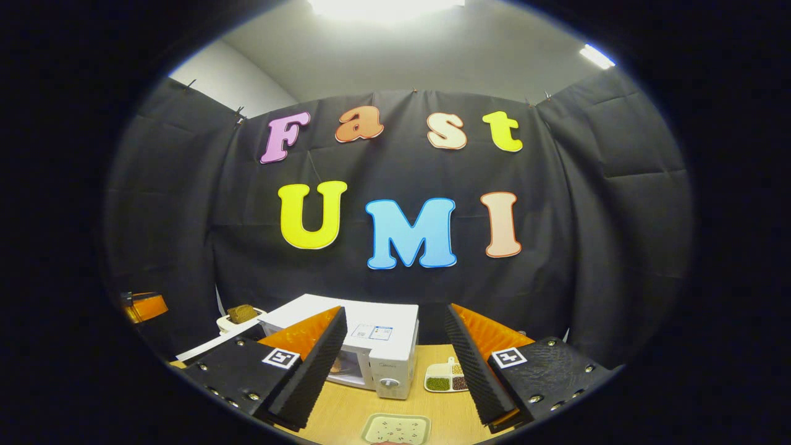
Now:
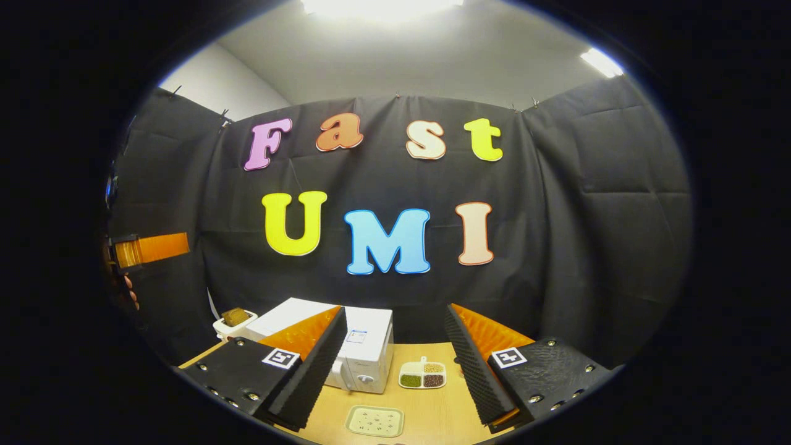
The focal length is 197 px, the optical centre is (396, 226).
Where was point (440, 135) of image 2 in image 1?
[460, 126]
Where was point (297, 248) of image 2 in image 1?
[314, 241]
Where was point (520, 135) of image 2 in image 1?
[537, 127]
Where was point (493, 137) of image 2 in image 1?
[511, 129]
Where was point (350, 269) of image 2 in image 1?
[370, 263]
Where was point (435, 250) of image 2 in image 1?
[462, 241]
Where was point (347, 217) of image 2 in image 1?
[368, 208]
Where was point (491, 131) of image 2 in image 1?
[509, 123]
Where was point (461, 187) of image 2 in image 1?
[484, 177]
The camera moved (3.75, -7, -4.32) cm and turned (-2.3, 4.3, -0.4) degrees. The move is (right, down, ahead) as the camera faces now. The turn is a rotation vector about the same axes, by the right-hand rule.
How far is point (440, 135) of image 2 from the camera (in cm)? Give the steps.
Same point in image 1: (460, 126)
Lens distortion: too large to triangulate
Estimated depth ≈ 80.2 cm
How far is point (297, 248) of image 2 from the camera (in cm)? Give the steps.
Same point in image 1: (314, 241)
Lens distortion: too large to triangulate
Estimated depth ≈ 76.4 cm
